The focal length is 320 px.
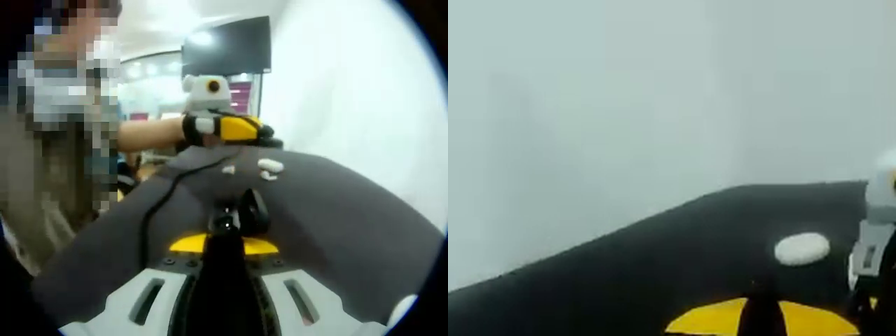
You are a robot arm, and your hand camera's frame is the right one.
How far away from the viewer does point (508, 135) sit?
52.9cm

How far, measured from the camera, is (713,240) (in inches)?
19.22

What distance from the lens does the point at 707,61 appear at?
32.94 inches

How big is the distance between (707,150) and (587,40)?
0.414 metres

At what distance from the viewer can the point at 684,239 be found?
0.522 m

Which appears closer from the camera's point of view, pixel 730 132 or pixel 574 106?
pixel 574 106

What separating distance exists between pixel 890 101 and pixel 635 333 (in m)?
0.640

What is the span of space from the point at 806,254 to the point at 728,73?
0.616 metres

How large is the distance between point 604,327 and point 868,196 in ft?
0.913

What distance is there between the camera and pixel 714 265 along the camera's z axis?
0.395 m

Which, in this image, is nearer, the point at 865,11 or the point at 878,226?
the point at 878,226

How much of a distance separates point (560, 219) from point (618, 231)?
12.4 cm

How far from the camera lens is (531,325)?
0.310m

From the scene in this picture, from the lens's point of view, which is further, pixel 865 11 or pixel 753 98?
pixel 753 98

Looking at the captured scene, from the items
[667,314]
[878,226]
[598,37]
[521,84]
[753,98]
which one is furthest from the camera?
[753,98]

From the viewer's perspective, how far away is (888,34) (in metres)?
0.521

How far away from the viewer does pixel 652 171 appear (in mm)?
737

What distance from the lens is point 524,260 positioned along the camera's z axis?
0.539 metres

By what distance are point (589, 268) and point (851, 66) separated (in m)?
0.649

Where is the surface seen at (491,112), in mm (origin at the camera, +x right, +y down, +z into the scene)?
(-328, -90, 505)

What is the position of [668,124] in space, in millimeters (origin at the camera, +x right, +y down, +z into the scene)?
(-9, -102, 764)

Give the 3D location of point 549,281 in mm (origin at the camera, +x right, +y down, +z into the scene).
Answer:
(-190, 164, 437)

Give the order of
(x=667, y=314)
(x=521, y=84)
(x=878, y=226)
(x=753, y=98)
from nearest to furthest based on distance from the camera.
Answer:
(x=878, y=226) < (x=667, y=314) < (x=521, y=84) < (x=753, y=98)
